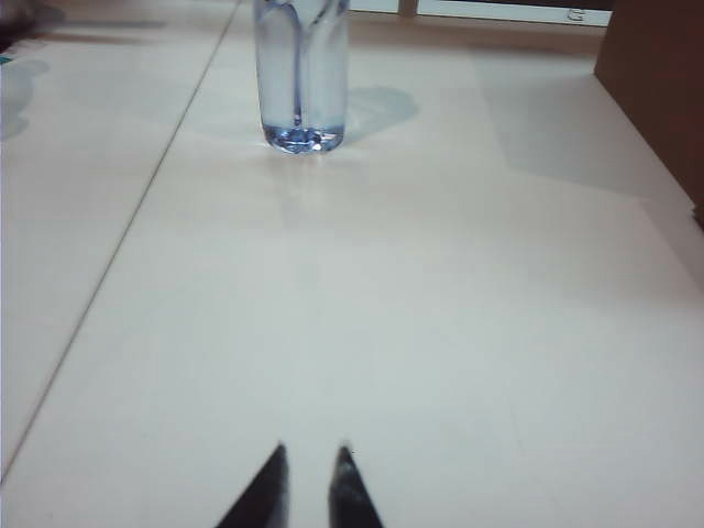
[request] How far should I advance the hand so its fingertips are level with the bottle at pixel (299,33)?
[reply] 10.9 in
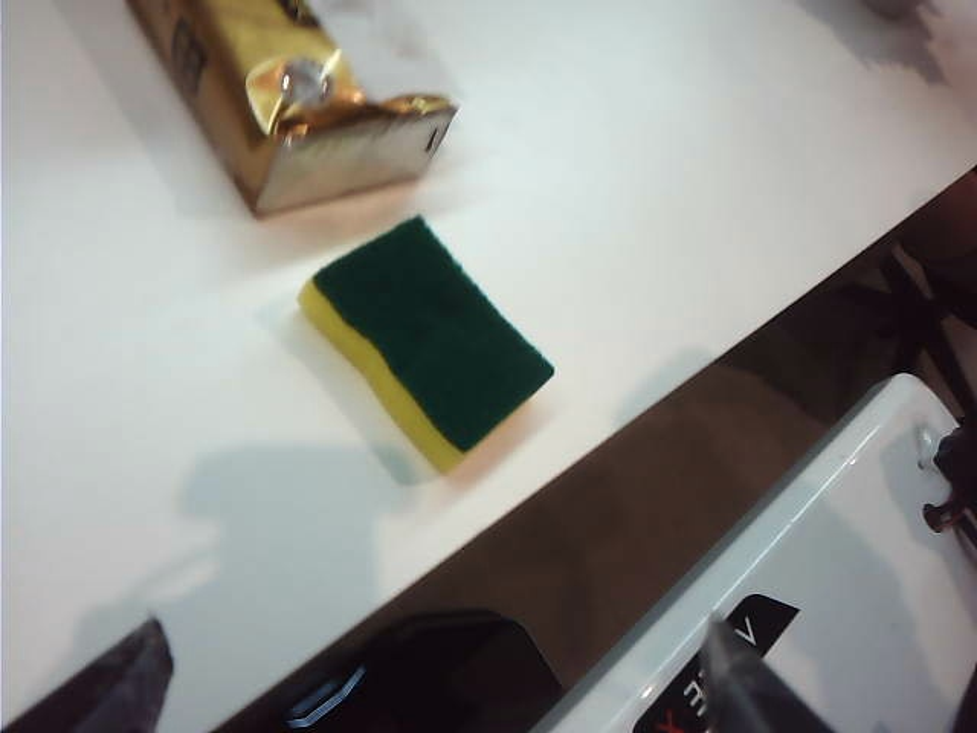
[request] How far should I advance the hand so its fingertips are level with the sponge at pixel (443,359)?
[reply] 8.1 in
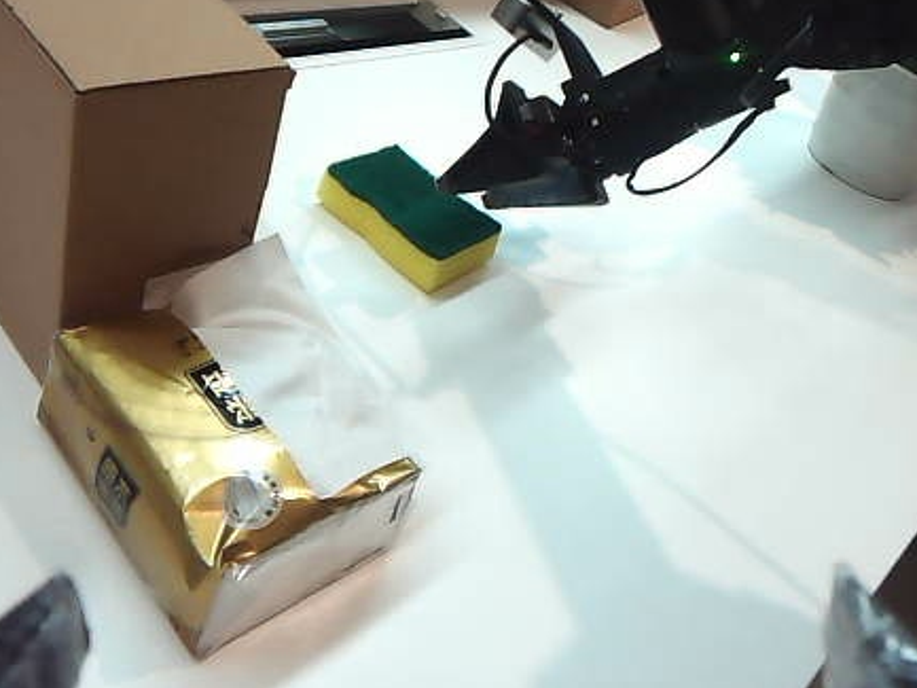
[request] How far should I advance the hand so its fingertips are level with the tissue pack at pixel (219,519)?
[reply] 7.8 in
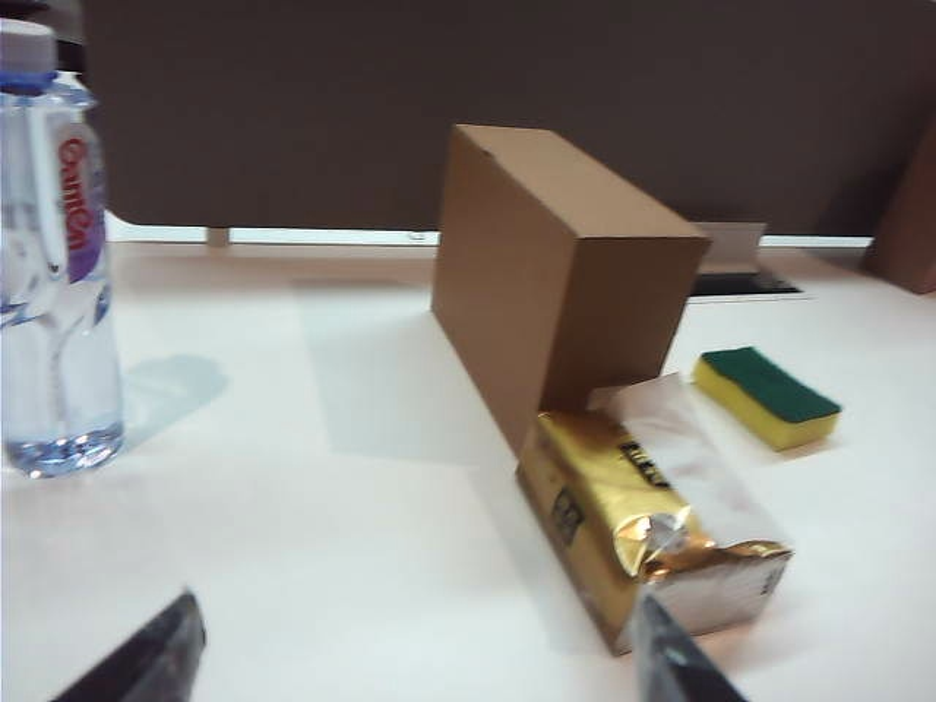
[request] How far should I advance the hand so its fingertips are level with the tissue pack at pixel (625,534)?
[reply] 7.6 in
